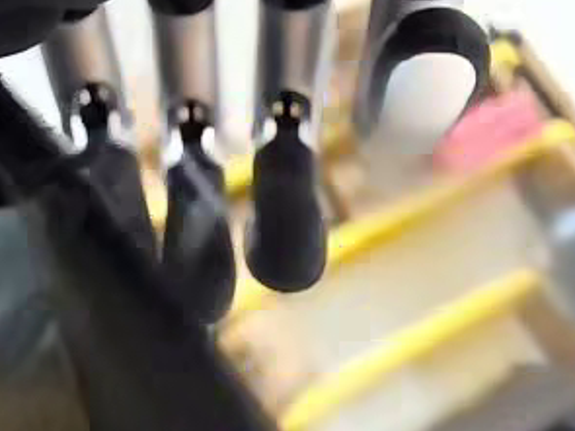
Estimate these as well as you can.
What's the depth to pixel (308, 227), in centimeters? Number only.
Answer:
12.3
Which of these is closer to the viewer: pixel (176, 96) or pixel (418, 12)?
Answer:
pixel (418, 12)
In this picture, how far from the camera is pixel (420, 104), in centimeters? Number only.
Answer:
11.6
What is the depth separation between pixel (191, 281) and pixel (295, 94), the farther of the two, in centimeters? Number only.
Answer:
2.9
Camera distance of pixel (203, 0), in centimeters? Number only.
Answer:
10.8
